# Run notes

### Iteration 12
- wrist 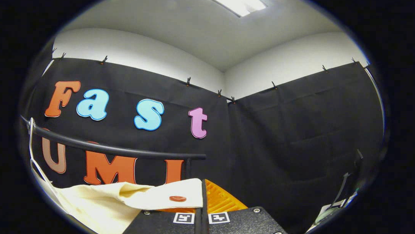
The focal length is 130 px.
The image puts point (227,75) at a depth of 266.6 cm.
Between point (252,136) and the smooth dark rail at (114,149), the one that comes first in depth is the smooth dark rail at (114,149).
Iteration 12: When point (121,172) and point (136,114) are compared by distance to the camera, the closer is point (121,172).

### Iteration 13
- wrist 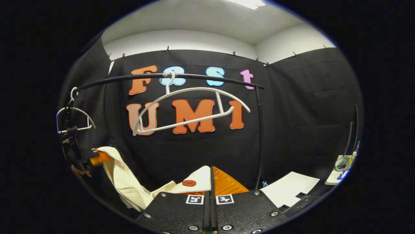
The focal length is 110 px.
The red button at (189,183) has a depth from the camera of 9.5 cm.
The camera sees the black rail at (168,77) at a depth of 29.2 cm.
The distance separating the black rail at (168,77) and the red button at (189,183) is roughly 32.6 cm.
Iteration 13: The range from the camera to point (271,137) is 116.8 cm.
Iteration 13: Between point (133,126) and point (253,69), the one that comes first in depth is point (133,126).
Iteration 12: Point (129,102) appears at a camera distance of 70.5 cm.
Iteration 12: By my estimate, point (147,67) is 165.0 cm from the camera.
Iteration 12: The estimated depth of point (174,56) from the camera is 203.4 cm.
